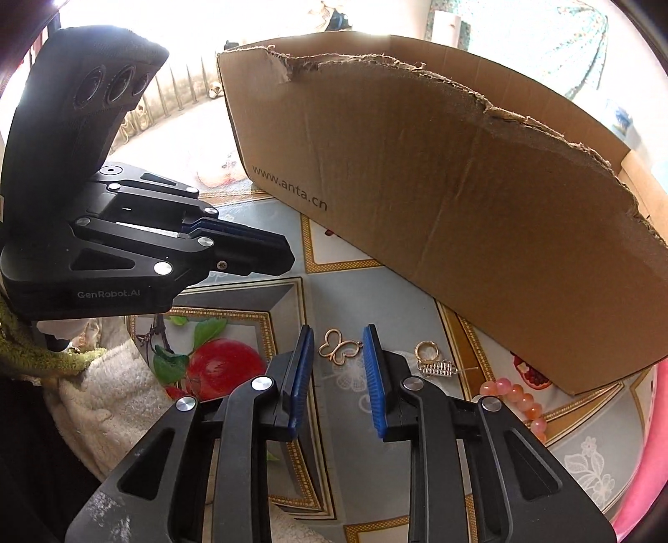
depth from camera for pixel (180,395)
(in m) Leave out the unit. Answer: 0.110
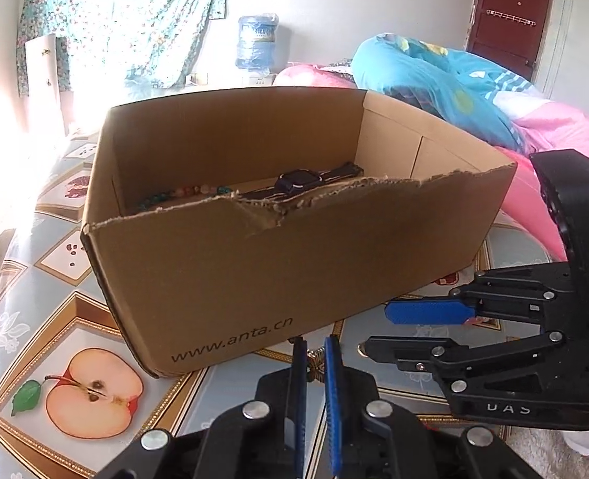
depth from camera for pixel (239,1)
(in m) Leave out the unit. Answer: 1.697
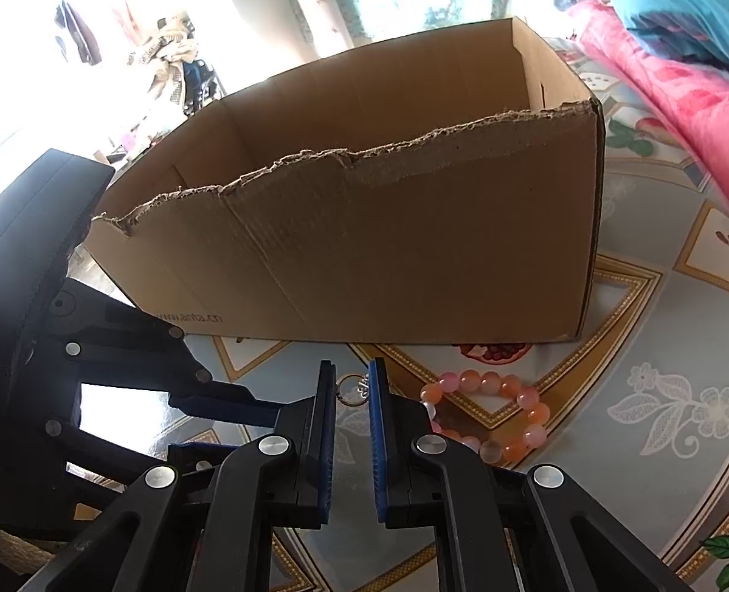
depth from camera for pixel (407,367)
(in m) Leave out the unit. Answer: 0.186
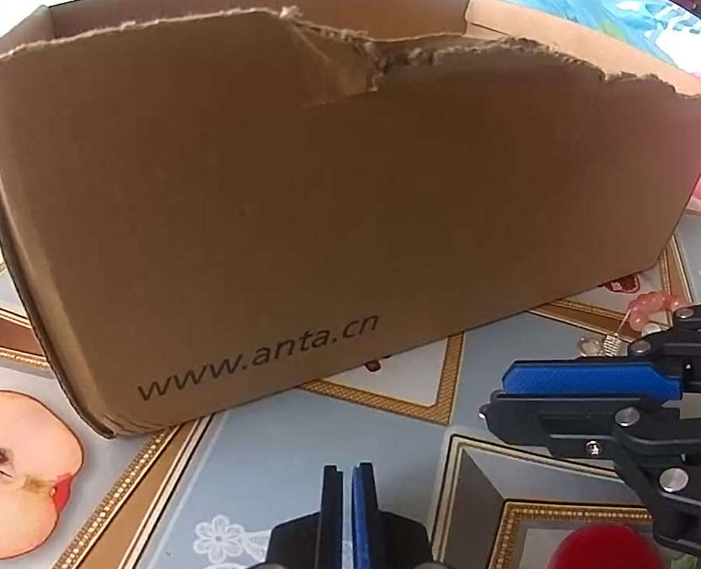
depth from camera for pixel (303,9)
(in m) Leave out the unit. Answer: 0.286
